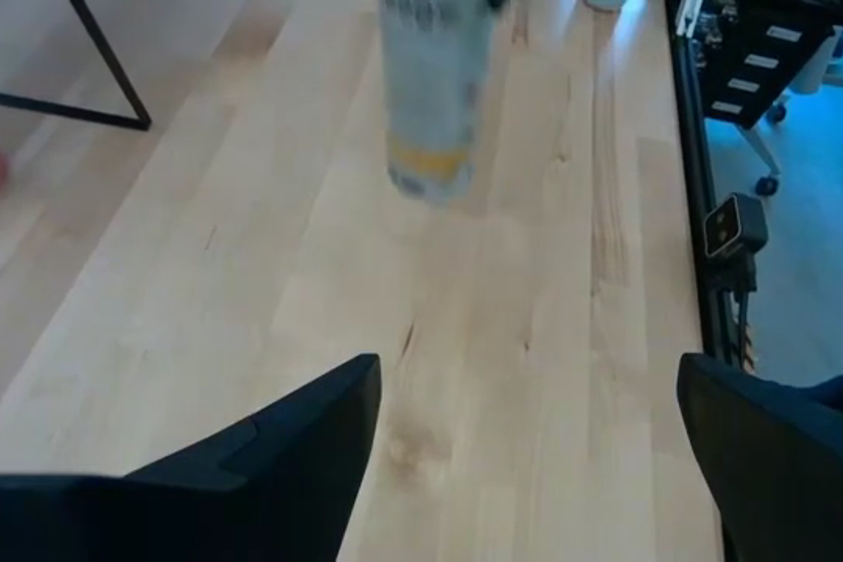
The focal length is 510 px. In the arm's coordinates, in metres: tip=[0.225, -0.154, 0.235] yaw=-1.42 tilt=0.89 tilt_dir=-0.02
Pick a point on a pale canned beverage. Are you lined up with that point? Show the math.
Pale canned beverage: at (436, 30)
Going straight down, the gripper lands at: (418, 509)
Error right in the image ≈ -0.021 m (as if seen from straight overhead; perspective puts the point's pixel right of the landing spot)
Error up in the image ≈ 0.172 m
Image right, in the arm's axes = (cos(yaw), sin(yaw)) = (cos(-1.42), sin(-1.42)) = (0.150, -0.989)
Image up, in the arm's axes = (-sin(yaw), cos(yaw)) = (0.989, 0.150)
Move = error right × image right + error up × image up = -0.021 × (0.150, -0.989) + 0.172 × (0.989, 0.150) = (0.167, 0.047) m
Goal = tip + move = (0.225, -0.154) + (0.167, 0.047) = (0.392, -0.107) m
Distance to move = √(0.167² + 0.047²) = 0.173 m
Lined up (within 0.02 m)? 0.173 ≥ 0.02, so no
